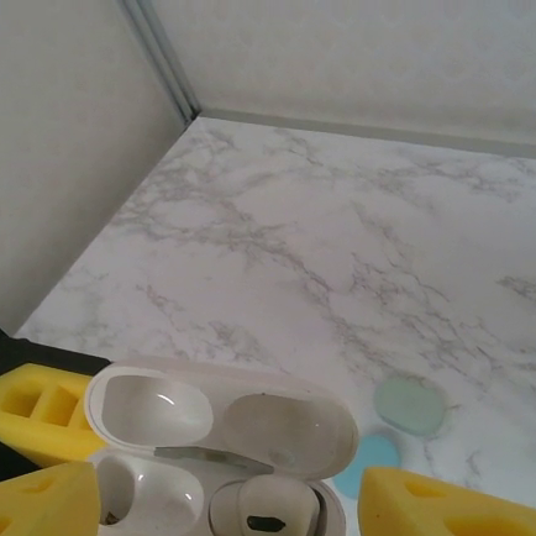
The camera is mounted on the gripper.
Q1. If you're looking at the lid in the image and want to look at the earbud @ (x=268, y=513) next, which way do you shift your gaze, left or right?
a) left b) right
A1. b) right

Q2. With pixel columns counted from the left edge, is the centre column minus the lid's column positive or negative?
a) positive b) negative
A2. a) positive

